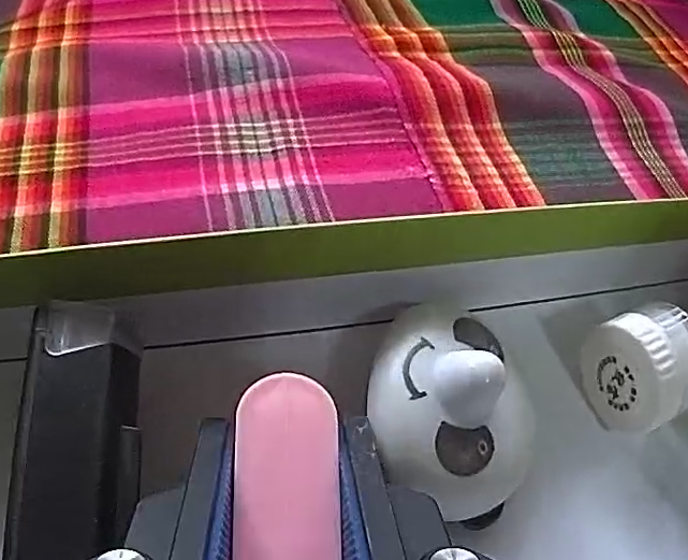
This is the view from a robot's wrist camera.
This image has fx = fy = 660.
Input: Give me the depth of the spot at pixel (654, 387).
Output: That's 128 millimeters.
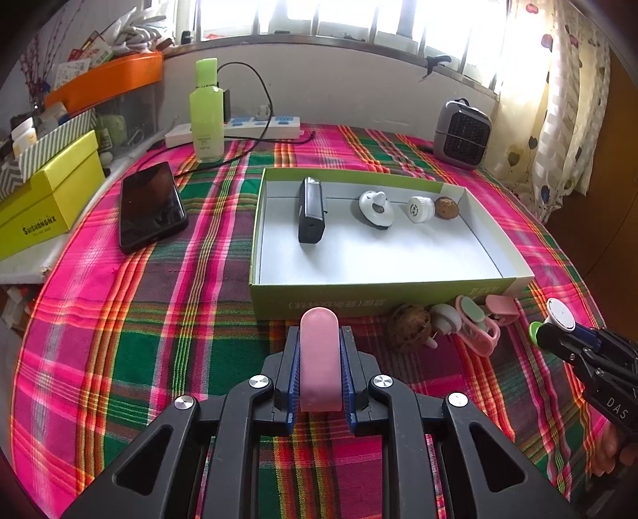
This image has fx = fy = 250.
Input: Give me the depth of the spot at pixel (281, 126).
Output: That's 365 millimeters.
